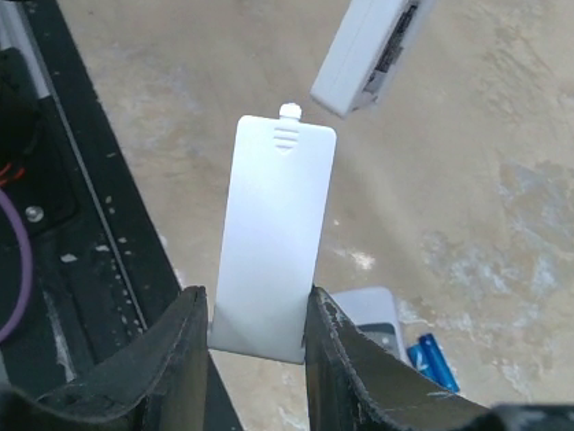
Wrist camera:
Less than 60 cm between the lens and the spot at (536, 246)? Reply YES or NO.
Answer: YES
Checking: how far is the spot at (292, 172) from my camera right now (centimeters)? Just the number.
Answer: 12.8
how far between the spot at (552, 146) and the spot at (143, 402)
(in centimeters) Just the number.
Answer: 42.5
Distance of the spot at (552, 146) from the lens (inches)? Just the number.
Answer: 16.7
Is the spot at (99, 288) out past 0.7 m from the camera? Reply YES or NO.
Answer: NO
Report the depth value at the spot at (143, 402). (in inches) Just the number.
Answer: 2.8
